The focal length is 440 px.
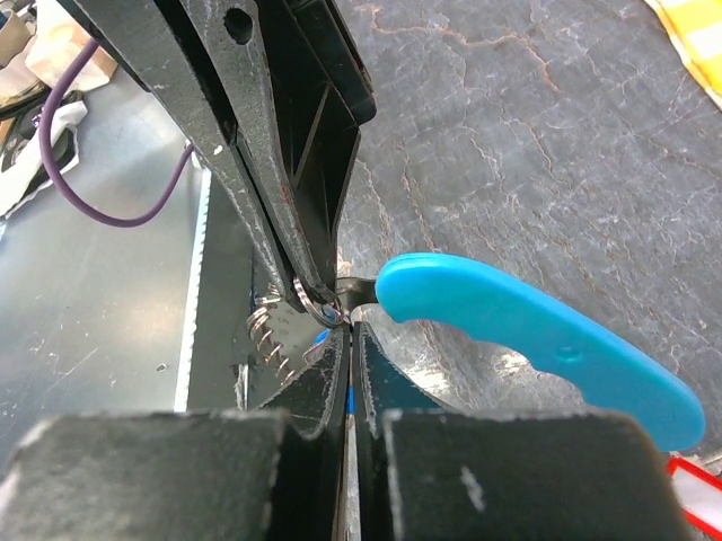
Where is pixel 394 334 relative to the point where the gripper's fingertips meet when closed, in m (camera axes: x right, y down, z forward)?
(0.024, 0.019, 0.128)

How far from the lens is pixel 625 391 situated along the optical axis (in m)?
0.150

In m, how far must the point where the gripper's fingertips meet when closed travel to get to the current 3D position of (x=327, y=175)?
0.059

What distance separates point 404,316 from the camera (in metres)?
0.140

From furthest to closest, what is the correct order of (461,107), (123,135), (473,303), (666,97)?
(123,135) > (461,107) > (666,97) > (473,303)

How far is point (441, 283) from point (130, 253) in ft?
1.305

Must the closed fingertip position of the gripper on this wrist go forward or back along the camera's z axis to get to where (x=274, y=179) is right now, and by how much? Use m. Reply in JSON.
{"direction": "back", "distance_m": 0.022}

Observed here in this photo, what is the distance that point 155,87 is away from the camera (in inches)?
5.01

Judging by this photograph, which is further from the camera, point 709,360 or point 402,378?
point 709,360

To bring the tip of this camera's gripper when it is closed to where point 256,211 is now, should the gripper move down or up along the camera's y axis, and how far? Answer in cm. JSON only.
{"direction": "up", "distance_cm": 3.8}

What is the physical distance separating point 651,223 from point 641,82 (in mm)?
106

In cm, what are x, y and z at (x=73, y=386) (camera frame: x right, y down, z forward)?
(-24.8, 10.0, 38.1)

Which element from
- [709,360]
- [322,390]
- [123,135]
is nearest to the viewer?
[322,390]

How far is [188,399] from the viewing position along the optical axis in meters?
0.319

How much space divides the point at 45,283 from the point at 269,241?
1.532 ft

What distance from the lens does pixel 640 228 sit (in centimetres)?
24.2

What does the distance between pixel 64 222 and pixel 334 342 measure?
1.722 feet

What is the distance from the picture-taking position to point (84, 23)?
135 millimetres

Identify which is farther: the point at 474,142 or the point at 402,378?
the point at 474,142

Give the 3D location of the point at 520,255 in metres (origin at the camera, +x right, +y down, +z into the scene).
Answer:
(0.097, -0.010, 0.265)

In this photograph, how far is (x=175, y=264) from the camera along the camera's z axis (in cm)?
39.7

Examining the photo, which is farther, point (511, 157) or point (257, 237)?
point (511, 157)

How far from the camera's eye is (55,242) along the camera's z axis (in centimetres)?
50.5

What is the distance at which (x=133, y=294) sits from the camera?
40.3cm

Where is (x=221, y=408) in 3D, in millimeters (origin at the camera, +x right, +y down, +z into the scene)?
(-95, 95, 303)

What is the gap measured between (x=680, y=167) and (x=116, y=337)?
43.6 cm

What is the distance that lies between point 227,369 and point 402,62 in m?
0.298
